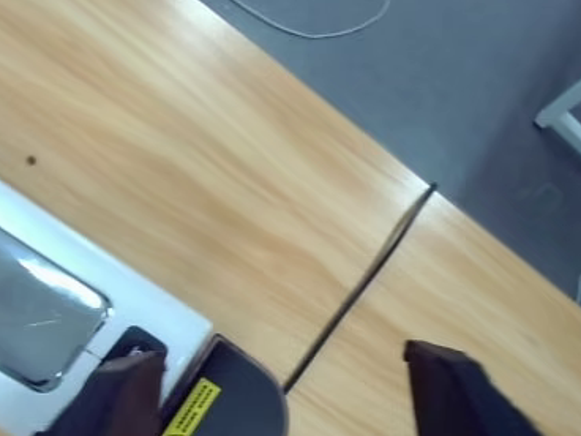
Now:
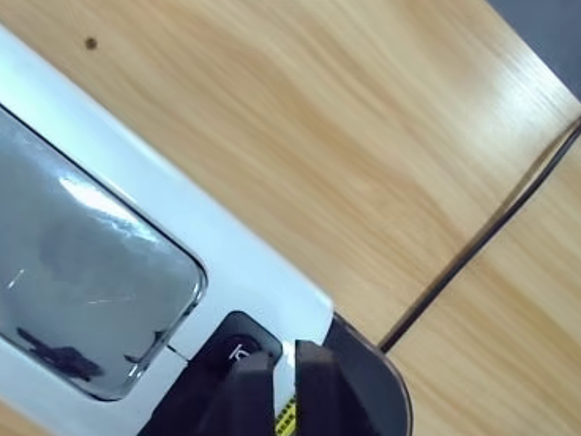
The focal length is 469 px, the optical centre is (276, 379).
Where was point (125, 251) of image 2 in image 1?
[52, 292]
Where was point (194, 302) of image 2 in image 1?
[103, 321]
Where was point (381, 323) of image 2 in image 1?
[288, 358]
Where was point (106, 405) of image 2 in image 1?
[44, 394]
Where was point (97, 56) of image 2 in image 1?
[36, 169]
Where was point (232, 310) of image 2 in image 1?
[131, 325]
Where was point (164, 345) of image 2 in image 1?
[84, 350]
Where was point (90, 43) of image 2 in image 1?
[31, 160]
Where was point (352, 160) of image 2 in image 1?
[249, 234]
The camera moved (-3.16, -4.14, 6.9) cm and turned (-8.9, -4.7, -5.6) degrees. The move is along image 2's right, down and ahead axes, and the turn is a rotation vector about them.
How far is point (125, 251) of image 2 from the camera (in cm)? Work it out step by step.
Same point in image 1: (52, 292)
Lens distortion: small
Corrected for the turn = (52, 292) rotated by (8.9, 4.7, 5.6) degrees = (102, 198)
Parallax in y = 198 - 251 = -53 px
Pixels from centre = 198 - 379 = -181 px
Depth = (focal length × move down - pixels from centre × move ahead) / parallax = (469 × (-4.14) - (-181) × 6.9) / (-53) = (-1941.66 - (-1248.9)) / (-53) = -692.76 / (-53) = 13.1 cm
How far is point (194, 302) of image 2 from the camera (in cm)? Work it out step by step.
Same point in image 1: (103, 321)
Lens distortion: small
Corrected for the turn = (103, 321) rotated by (8.9, 4.7, 5.6) degrees = (150, 232)
Parallax in y = 232 - 302 = -70 px
Pixels from centre = 232 - 379 = -147 px
Depth = (focal length × move down - pixels from centre × move ahead) / parallax = (469 × (-4.14) - (-147) × 6.9) / (-70) = (-1941.66 - (-1014.3)) / (-70) = -927.36 / (-70) = 13.2 cm
